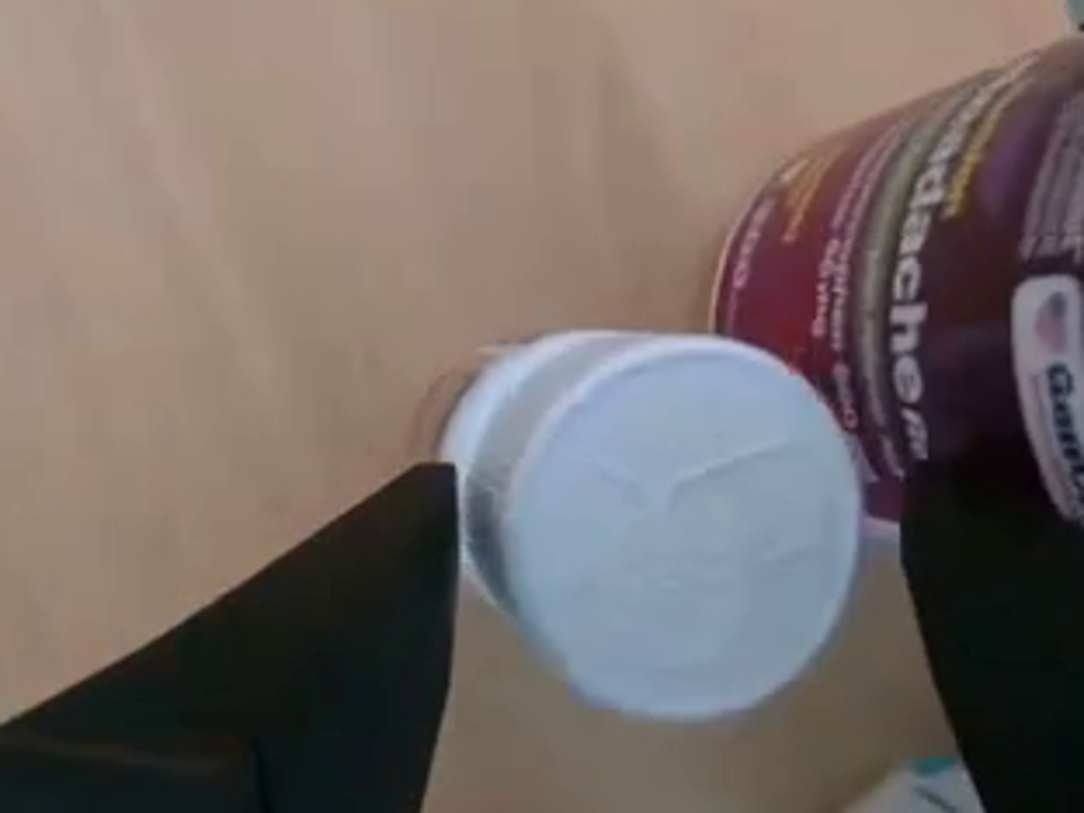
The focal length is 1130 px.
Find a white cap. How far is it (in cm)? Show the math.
Position in the image: (647, 449)
Opposite edges: (651, 335), (651, 713)
Apparent span = 713 - 335 = 378 px
Real span: about 3.1 cm
Depth = focal length * real span / apparent span = 1130 * 3.1 / 378 = 9.3 cm
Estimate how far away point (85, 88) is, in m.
0.149
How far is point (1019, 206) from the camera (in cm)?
9.6
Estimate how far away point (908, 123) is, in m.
0.128
